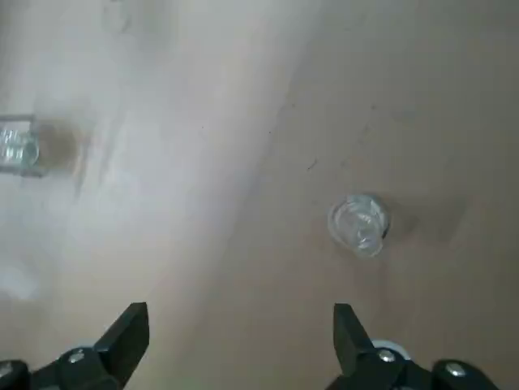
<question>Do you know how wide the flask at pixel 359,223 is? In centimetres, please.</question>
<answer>9.2 cm</answer>
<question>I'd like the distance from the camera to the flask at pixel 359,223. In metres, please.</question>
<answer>0.496 m</answer>
